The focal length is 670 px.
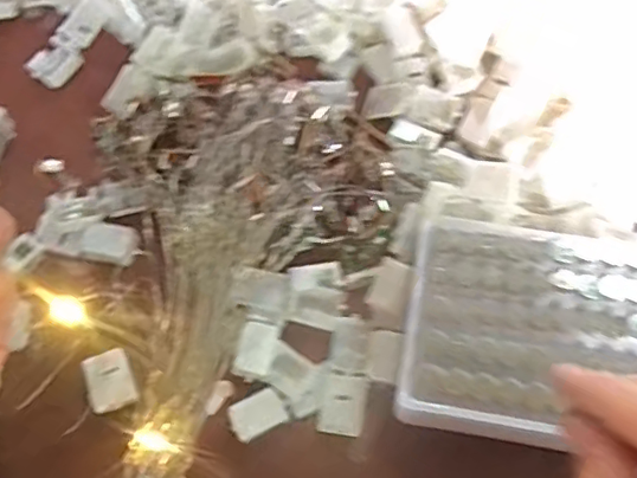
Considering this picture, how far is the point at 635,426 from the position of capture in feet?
0.615

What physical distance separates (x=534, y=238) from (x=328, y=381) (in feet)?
0.399

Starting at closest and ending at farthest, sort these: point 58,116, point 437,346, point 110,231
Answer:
1. point 437,346
2. point 110,231
3. point 58,116

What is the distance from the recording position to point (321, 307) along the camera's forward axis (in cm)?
33.5

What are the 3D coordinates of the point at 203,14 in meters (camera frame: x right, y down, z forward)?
(-0.067, -0.131, 0.391)

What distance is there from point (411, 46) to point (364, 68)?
0.031 metres

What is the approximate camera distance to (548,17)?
37.1 centimetres

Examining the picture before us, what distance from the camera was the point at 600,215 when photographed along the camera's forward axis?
33.4cm

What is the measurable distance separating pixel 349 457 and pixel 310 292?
81 millimetres

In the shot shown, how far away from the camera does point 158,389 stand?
29.0 cm

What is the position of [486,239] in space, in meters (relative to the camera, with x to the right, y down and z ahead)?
(0.081, 0.000, 0.323)

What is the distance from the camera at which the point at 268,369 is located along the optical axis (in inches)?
12.67

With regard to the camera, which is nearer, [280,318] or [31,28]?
[280,318]

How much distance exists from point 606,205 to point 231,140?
19.0cm

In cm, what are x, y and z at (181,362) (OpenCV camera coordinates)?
(-6.0, 5.4, 29.2)

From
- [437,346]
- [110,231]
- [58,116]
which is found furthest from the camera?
[58,116]

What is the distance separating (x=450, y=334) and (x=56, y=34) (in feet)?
0.934

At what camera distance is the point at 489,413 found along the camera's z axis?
287 millimetres

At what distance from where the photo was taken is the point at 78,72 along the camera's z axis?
0.398 metres

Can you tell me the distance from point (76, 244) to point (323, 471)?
17.3 cm

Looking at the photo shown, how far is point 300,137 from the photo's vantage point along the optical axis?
0.324 metres

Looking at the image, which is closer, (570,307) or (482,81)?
(570,307)

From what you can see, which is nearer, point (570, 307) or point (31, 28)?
point (570, 307)
